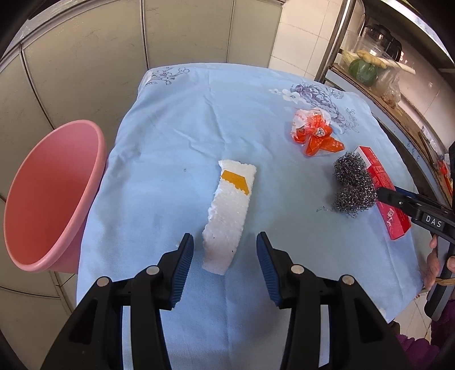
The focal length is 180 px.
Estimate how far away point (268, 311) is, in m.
0.110
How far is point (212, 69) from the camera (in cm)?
26.0
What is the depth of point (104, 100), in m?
0.437
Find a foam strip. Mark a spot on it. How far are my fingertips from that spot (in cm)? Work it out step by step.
Where the fingertips would meet: at (225, 238), depth ≈ 13.1 cm
Foam strip: at (227, 212), depth ≈ 13.0 cm
Forward = object depth − fingertip depth = 13.0 − 13.1 = -0.1 cm
Right of the fingertips ≈ 0.1 cm
Down from the fingertips ≈ -2.0 cm
Straight-line distance = √(forward² + right² + down²) = √((-0.1)² + 0.1² + (-2.0)²) = 2.0 cm
